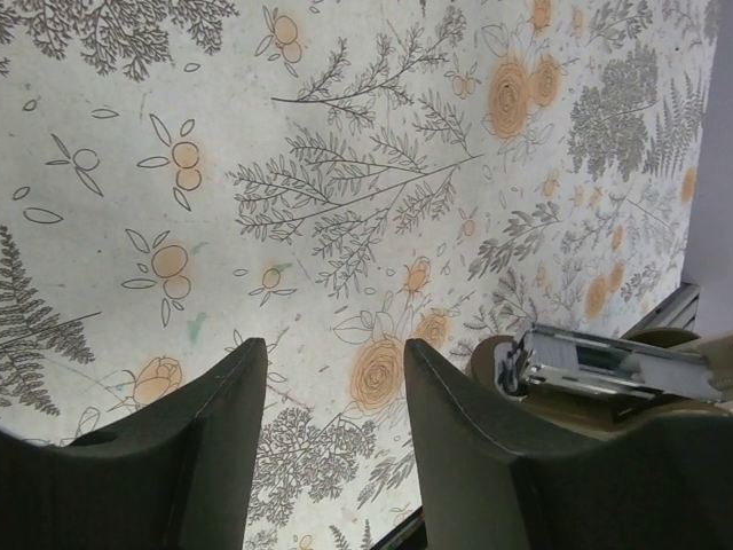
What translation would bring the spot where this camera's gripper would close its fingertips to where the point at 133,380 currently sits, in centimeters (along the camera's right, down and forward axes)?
(-7.3, 1.7, 1.9)

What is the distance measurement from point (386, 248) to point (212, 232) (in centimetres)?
9.2

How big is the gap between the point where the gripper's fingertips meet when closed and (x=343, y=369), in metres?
0.092

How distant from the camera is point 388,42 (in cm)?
21.7

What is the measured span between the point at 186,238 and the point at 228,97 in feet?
0.170

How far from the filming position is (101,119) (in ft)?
0.476

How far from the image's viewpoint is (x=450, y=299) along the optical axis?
0.942 ft

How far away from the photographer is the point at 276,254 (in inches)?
7.82

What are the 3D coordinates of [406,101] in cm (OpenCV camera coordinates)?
(1.8, -8.1, 23.1)

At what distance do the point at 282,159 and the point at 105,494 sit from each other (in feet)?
0.522

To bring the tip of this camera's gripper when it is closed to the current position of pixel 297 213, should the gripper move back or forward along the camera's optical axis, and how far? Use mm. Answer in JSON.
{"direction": "forward", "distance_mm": 53}

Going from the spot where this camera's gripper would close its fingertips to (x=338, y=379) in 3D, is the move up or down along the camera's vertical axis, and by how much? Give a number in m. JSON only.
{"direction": "down", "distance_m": 0.030}

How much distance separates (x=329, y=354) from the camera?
23.0 centimetres

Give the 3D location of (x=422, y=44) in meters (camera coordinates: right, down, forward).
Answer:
(0.025, -0.108, 0.231)

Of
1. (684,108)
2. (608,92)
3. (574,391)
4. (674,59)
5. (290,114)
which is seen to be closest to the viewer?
(574,391)

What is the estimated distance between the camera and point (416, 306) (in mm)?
266

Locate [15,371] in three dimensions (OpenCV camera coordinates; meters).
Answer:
(-0.106, 0.029, 0.142)

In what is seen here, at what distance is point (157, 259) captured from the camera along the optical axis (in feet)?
0.543

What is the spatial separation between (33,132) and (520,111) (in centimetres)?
25.3

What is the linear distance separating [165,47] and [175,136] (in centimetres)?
2.8

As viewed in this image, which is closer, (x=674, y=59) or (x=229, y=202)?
(x=229, y=202)

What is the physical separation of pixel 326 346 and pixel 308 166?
82 mm

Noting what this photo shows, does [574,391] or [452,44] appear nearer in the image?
[574,391]

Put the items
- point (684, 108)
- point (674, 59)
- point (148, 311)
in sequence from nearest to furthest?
point (148, 311), point (674, 59), point (684, 108)

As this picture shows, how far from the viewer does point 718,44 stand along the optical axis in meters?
0.551

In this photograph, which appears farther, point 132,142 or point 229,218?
point 229,218

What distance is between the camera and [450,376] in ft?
0.355
